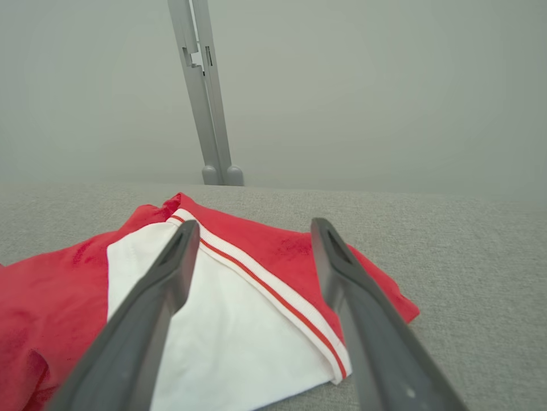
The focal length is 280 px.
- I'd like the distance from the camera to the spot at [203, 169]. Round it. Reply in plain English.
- It's about 0.70 m away.
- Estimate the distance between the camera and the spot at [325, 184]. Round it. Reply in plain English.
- About 0.67 m from the camera.
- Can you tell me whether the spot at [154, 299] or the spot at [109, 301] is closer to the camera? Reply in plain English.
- Pretty sure it's the spot at [154, 299].
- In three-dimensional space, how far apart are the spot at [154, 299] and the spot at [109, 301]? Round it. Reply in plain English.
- Looks like 0.12 m.
